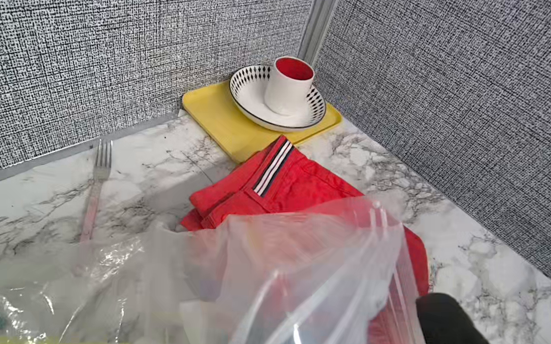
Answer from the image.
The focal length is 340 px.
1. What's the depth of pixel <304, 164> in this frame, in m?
0.51 metres or so.
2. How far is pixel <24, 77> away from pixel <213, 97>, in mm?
That's roughly 338 millimetres.
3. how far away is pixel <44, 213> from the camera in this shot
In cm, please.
It's roughly 41 centimetres from the lens.
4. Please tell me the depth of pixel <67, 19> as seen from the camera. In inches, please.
17 inches from the camera.
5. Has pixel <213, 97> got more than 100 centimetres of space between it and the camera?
No.
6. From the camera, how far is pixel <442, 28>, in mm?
691 millimetres from the camera.
